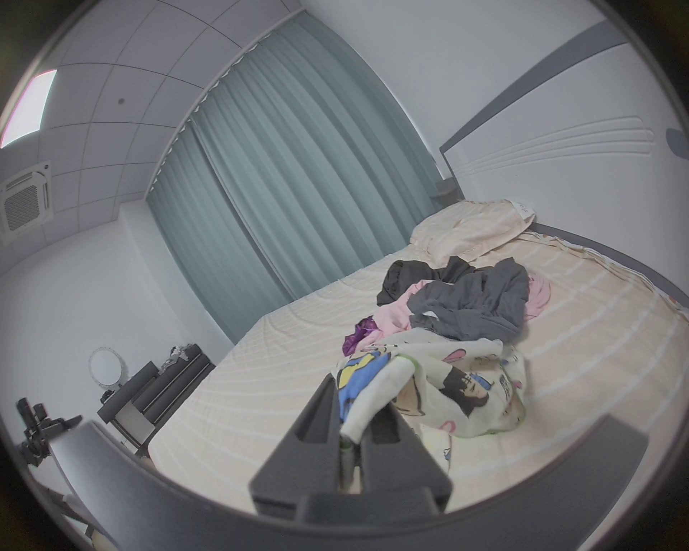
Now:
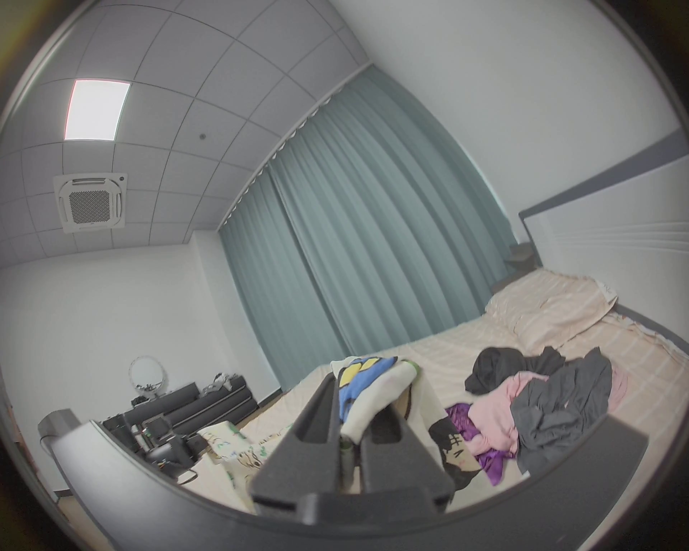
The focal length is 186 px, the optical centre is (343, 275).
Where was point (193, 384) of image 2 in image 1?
[150, 363]
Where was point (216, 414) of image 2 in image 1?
[180, 387]
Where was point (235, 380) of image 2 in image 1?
[190, 349]
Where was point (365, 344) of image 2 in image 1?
[304, 286]
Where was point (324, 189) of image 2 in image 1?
[248, 136]
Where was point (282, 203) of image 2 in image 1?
[207, 156]
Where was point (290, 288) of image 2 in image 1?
[225, 245]
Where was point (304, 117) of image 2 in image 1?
[228, 66]
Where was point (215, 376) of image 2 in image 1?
[170, 350]
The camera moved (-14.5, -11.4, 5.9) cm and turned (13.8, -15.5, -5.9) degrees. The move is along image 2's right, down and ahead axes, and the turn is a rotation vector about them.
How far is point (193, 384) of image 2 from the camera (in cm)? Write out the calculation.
Same point in image 1: (150, 363)
Lens distortion: too large to triangulate
Estimated depth ≈ 167.3 cm
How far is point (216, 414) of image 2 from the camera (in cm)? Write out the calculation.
Same point in image 1: (180, 387)
Lens distortion: too large to triangulate
Estimated depth ≈ 169.4 cm
